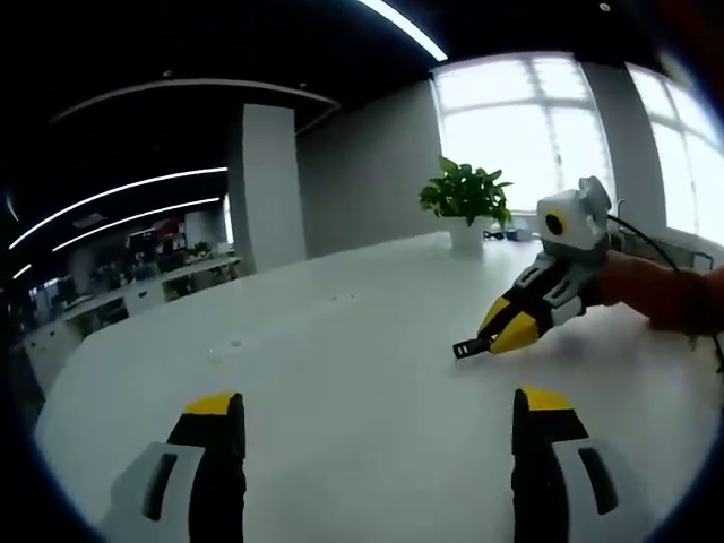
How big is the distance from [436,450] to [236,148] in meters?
2.785

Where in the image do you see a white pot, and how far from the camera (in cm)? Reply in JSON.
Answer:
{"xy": [466, 235], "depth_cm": 83.3}

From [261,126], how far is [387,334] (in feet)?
8.688

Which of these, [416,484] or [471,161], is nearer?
[416,484]

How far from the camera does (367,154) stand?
8.603 ft

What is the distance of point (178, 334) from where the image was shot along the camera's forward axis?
1.086ft

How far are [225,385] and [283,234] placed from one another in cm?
241.3

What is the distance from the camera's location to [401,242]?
127.0 centimetres

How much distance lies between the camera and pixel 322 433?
147mm

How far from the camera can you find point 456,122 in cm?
197.2

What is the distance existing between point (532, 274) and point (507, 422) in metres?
0.157

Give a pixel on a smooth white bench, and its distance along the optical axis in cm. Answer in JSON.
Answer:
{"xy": [341, 339], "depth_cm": 28.8}

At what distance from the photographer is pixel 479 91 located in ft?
5.469

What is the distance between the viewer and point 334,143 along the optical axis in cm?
285.1

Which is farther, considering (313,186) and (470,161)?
(313,186)

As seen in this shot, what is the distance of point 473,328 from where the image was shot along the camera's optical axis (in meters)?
0.274

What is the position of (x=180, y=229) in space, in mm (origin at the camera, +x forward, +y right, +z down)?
(4336, -4696, -1365)

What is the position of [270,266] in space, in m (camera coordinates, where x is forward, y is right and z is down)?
(2.342, -1.064, -0.194)

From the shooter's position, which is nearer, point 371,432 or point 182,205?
point 371,432

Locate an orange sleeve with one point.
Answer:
(668, 294)
